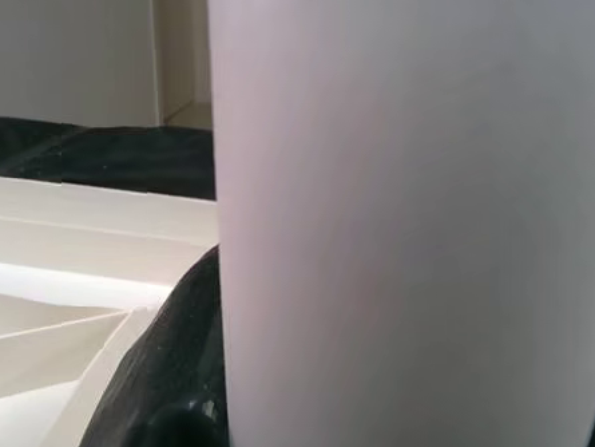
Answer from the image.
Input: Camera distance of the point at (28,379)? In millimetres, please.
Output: 252
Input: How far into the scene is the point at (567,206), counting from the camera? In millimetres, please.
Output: 50
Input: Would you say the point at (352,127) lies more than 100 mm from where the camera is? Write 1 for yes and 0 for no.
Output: 0
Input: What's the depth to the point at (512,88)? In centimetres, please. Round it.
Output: 4
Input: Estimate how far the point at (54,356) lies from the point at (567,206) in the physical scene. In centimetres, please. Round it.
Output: 26
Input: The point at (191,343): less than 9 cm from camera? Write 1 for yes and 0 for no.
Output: 1
